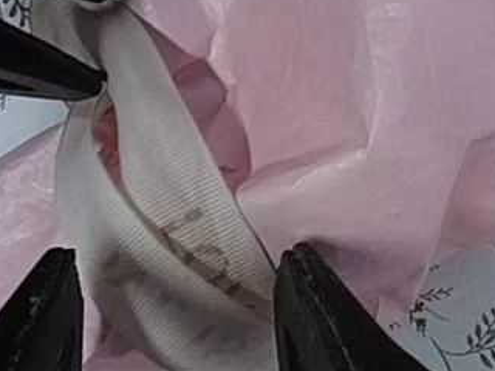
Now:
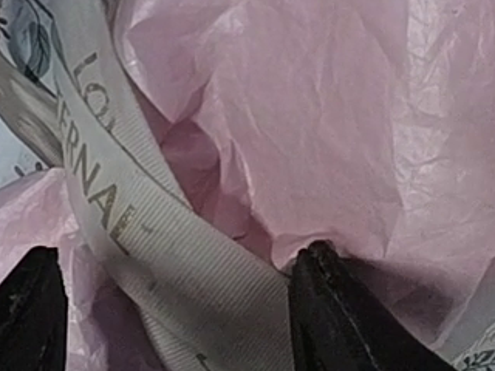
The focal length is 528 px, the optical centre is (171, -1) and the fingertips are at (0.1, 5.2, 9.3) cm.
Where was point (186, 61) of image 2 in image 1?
[197, 7]
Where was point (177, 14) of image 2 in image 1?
out of view
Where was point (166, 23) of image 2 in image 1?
out of view
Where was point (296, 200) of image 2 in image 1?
[283, 130]
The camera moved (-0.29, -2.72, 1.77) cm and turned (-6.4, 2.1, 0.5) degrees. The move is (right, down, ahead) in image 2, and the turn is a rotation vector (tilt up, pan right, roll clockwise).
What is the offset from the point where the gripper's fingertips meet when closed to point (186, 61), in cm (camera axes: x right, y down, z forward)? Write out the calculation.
In image 1: (197, 7)
Lens distortion: small
With the camera's turn undone = (197, 7) rotated by (6.4, -2.1, -0.5) degrees = (177, -52)
Disparity in y = -52 - 61 = -113 px
Pixels from centre = -52 - (-1) = -51 px
Depth = (focal length * move down - pixels from centre * move ahead) / disparity = (528 * (-2.72) - (-51) * 1.77) / (-113) = (-1436.16 - (-90.27)) / (-113) = -1345.89 / (-113) = 11.9 cm
Right of the camera = (x - centre x) * depth / focal length = (186 - 171) * 11.9 / 528 = 0.3 cm
Down from the camera = (y - centre y) * depth / focal length = (61 - (-1)) * 11.9 / 528 = 1.4 cm
From the fingertips = (right, down, depth) - fingertips = (0.3, 1.4, 11.9) - (0.1, 5.2, 9.3) = (0.2, -3.8, 2.6) cm
If I closed now, would that point be between the fingertips? no
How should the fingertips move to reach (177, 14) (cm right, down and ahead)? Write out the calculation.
In image 1: out of view, so can't triangulate
Estimated depth ~ 10.9 cm
Right of the camera = (x - centre x) * depth / focal length = (177 - 171) * 10.9 / 528 = 0.1 cm
Down from the camera = (y - centre y) * depth / focal length = (14 - (-1)) * 10.9 / 528 = 0.3 cm
From the fingertips = (right, down, depth) - fingertips = (0.1, 0.3, 10.9) - (0.1, 5.2, 9.3) = (0.0, -4.9, 1.6) cm
If I closed now, would that point be between the fingertips? no
